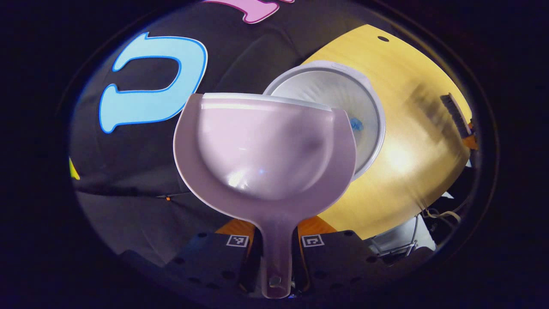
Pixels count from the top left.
The difference in camera distance, the dustpan near column 263, row 150 minus point column 264, row 261, is 2.5 inches.
The difference in camera distance, point column 331, row 146 minus point column 245, row 226, is 2.0 inches.
Point column 254, row 152 has a depth from the camera of 5.7 inches.
In the real scene, point column 331, row 146 and the dustpan near column 263, row 150 are separated by 3.1 inches, point to point.
